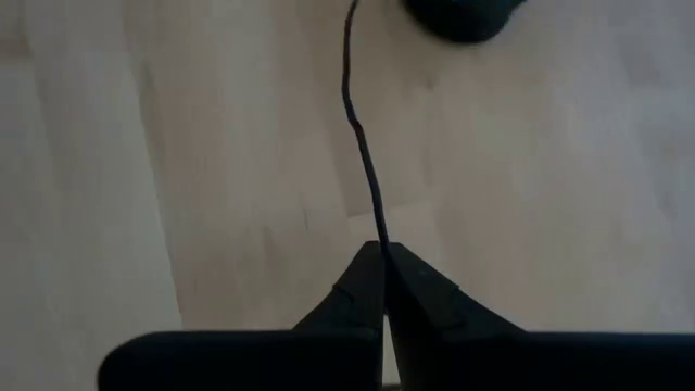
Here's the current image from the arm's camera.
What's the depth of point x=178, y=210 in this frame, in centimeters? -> 16.6 centimeters
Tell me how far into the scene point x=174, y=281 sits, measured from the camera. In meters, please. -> 0.163 meters
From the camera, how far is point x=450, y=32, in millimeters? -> 188 millimeters
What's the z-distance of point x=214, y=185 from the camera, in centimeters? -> 16.9 centimeters
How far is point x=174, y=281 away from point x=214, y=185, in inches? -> 1.9 inches
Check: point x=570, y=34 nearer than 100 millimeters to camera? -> No
